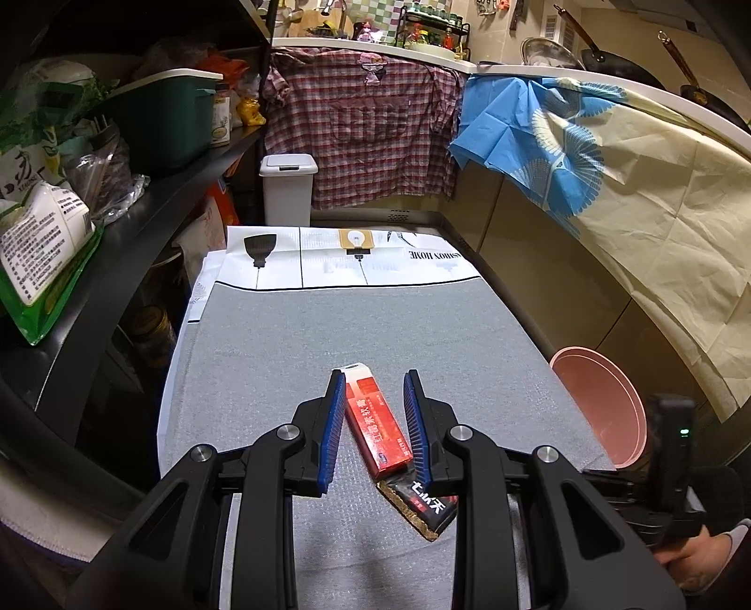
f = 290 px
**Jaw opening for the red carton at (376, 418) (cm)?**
3.9 centimetres wide.

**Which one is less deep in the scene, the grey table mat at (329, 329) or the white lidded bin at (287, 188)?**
The grey table mat is the nearer one.

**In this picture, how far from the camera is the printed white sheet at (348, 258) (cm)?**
Approximately 47.0 centimetres.

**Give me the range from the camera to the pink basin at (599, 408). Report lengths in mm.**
Depth: 438 millimetres.

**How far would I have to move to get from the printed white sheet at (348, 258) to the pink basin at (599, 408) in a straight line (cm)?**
About 58.7 centimetres apart.

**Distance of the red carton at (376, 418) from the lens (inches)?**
Looks like 9.6 inches.

